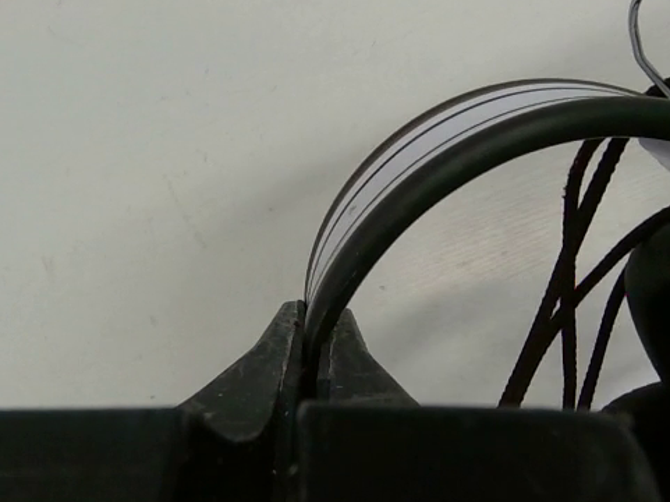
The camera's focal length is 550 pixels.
- If I'm looking through this camera, how far away is the white headband at (463, 127) (millimetres)?
= 106
- Compared with the point at (279, 227), is the point at (251, 417) closer to the camera? Yes or no?
= Yes
- I need the actual distance from the point at (251, 417) to the white headband at (463, 127), not the on-screen one. (in millimetres)
= 67
- dist the point at (162, 253) to the point at (16, 209) (millimetres)?
= 125
- Let me know whether the point at (169, 248) is farther from the camera than 600 mm. Yes or no?
= No
- Is it the case that the point at (162, 253) is closer to the camera than the point at (380, 240)? Yes or no?
= No
- i need the depth for the point at (329, 84)
(in millimetres)
= 397
- Find out if the point at (16, 209) is farther than 1000 mm from the camera
Yes or no?
= No
